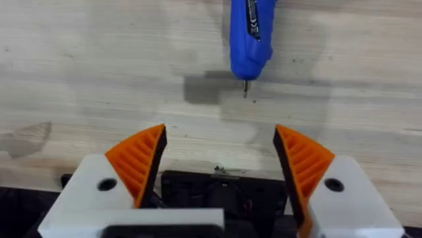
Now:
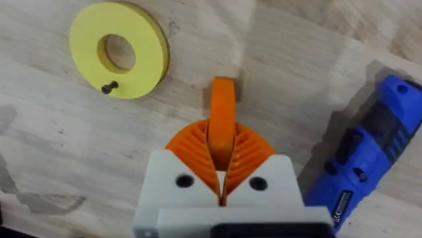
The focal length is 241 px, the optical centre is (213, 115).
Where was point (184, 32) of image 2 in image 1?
out of view
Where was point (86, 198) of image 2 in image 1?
[52, 123]
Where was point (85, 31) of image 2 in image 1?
out of view
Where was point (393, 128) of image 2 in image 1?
out of view
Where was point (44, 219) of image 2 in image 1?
[25, 162]
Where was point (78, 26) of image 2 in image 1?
out of view
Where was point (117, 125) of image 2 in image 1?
[48, 24]
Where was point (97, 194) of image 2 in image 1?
[59, 114]
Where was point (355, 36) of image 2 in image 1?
out of view
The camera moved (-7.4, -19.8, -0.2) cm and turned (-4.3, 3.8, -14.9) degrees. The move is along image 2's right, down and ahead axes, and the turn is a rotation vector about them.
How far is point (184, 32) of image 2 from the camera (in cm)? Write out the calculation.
In image 1: out of view, so can't triangulate
Depth by eye ~ 22.0 cm
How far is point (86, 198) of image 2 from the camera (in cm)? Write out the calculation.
In image 1: (52, 123)
Lens distortion: small
With the camera's turn undone = (52, 123) rotated by (4.3, -3.8, 14.9) degrees = (33, 59)
Shift in y = 59 - 198 = -139 px
Pixels from centre = 59 - 115 = -56 px
Depth = (focal length * move down - pixels from centre * move ahead) / shift = (241 * (-19.8) - (-56) * (-0.2)) / (-139) = (-4771.8 - 11.2) / (-139) = -4783 / (-139) = 34.4 cm
